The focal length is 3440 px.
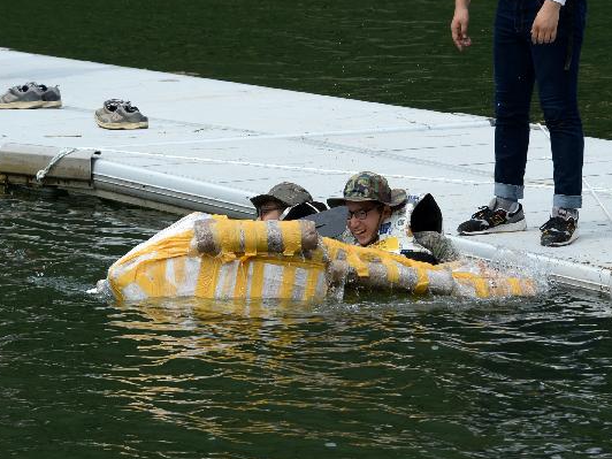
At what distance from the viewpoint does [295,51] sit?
36527 millimetres

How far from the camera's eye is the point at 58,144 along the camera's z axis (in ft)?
79.0

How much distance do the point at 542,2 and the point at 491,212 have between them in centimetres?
156

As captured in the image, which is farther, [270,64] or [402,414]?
[270,64]

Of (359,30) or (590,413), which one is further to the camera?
(359,30)

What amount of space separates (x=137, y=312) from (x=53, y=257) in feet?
7.78

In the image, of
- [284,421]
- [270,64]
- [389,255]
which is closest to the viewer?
[284,421]

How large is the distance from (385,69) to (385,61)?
0.95 m

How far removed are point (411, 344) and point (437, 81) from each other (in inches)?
656

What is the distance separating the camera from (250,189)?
2126cm

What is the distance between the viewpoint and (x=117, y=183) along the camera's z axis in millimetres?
22619

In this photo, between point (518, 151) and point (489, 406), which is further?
point (518, 151)

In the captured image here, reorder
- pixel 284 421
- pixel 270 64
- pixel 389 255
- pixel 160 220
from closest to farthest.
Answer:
pixel 284 421 → pixel 389 255 → pixel 160 220 → pixel 270 64

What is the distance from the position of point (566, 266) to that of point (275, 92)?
35.3 ft

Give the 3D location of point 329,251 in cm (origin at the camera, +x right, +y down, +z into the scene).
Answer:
(12, 11, 1758)

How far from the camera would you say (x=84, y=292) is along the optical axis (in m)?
18.2

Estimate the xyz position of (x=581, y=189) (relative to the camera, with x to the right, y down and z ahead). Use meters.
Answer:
(1.54, -0.23, 19.24)

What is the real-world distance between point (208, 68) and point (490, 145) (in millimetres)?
10135

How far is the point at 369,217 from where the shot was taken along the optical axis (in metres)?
18.4

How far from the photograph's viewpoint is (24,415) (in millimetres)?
14536

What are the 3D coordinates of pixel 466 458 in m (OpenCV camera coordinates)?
(0.63, 0.90, 13.56)

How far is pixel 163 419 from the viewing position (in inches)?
568

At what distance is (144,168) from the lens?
22509 millimetres
